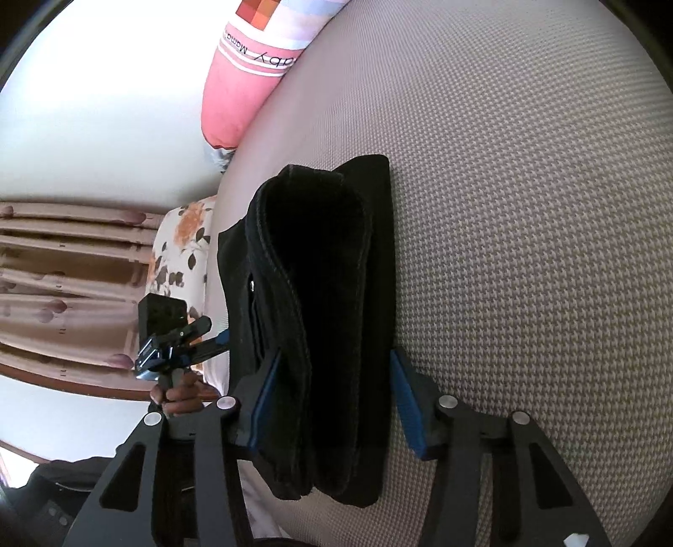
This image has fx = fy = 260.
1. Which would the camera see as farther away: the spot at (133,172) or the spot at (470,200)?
The spot at (133,172)
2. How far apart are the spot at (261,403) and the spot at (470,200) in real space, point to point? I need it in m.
0.113m
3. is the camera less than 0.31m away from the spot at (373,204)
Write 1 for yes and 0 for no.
1
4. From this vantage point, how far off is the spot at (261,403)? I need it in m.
0.080m
